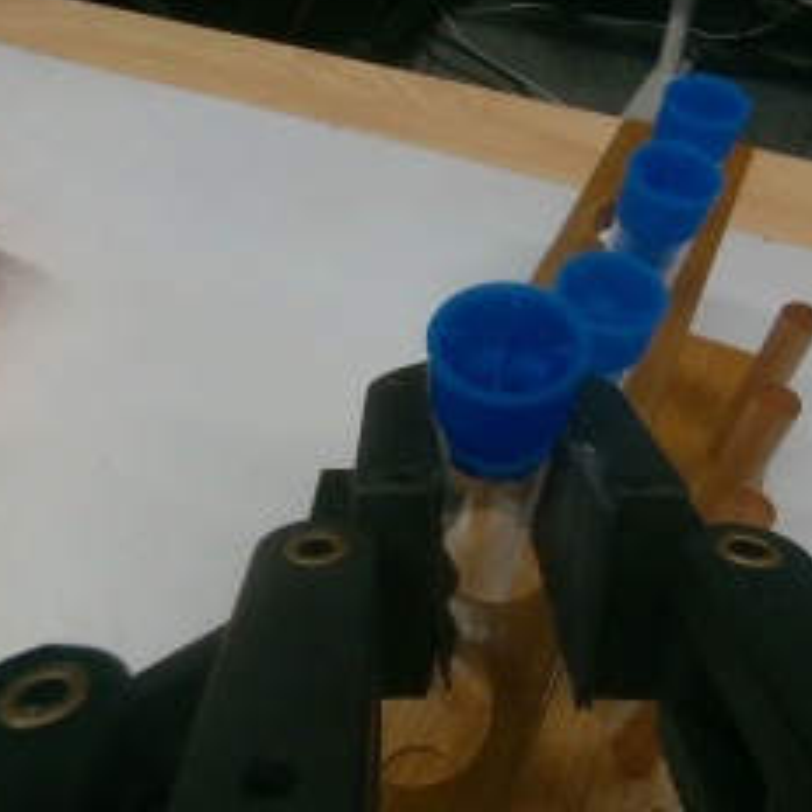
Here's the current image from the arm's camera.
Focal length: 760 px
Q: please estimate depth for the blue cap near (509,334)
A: 2.8 inches.
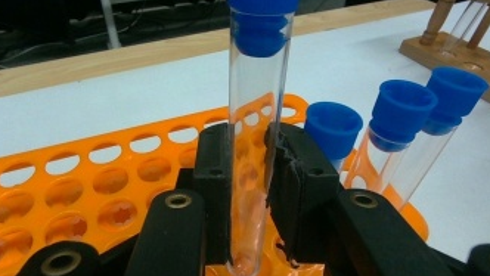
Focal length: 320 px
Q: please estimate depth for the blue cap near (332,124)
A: 3.1 inches.
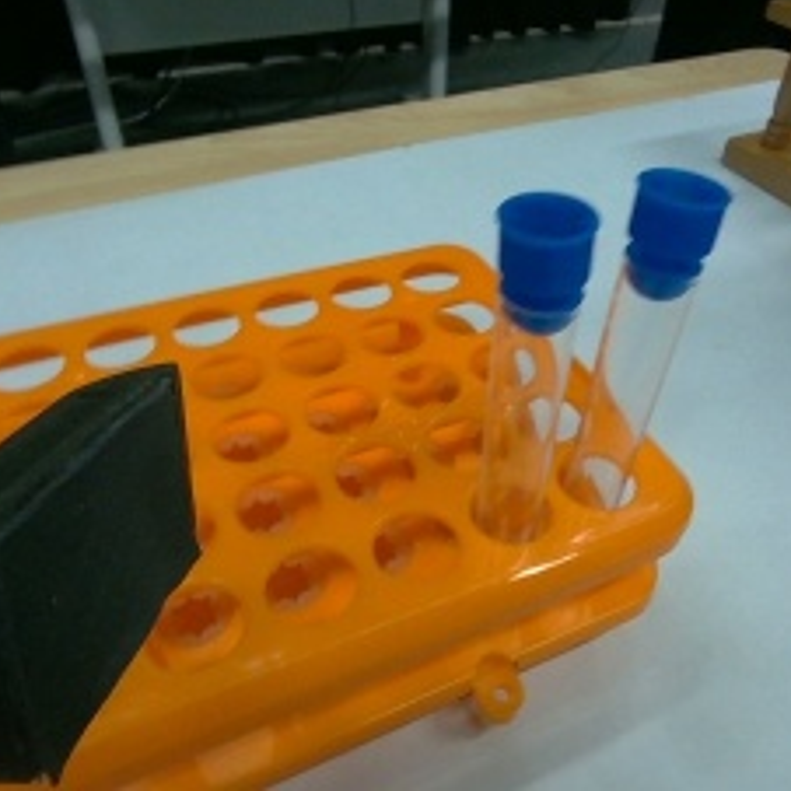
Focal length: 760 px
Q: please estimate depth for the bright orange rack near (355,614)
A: 5.7 inches.
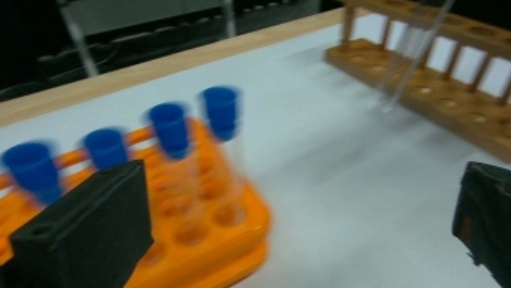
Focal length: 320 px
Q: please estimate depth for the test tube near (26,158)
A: 4.1 inches.
